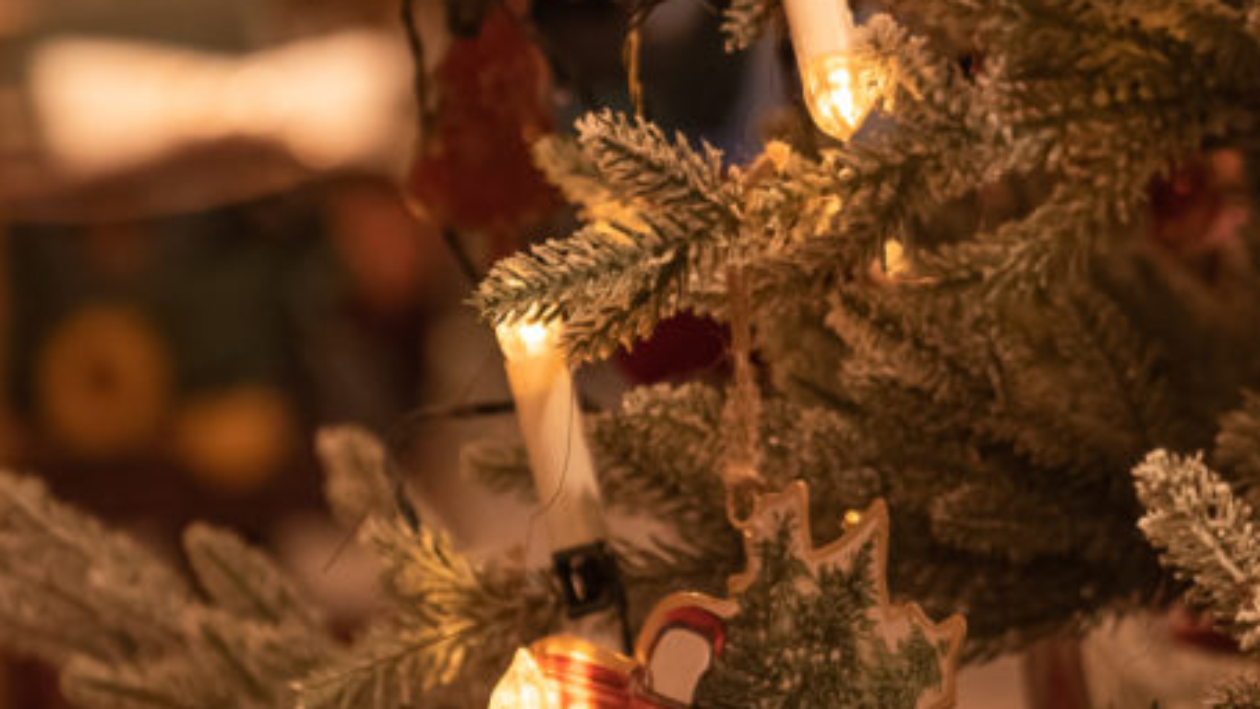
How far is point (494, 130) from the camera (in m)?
1.00
